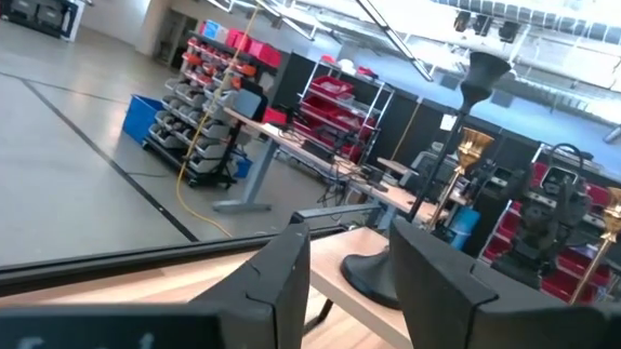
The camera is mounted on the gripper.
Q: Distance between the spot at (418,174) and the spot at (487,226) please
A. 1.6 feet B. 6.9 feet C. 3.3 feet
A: B. 6.9 feet
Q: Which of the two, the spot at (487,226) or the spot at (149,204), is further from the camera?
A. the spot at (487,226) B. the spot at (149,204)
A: A. the spot at (487,226)
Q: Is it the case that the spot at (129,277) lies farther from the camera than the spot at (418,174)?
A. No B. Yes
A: A. No
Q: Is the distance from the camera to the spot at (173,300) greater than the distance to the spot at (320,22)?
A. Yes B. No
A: B. No
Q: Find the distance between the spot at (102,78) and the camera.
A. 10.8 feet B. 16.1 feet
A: B. 16.1 feet
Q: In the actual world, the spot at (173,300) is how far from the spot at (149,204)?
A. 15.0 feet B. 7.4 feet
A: B. 7.4 feet
